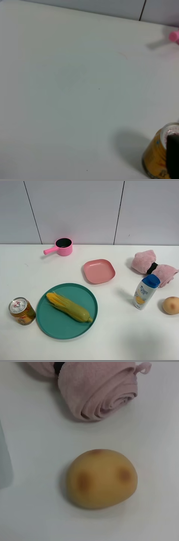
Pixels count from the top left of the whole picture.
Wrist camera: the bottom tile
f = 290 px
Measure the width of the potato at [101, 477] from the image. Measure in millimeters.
91mm.
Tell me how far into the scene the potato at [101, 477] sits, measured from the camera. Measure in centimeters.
35.7cm.
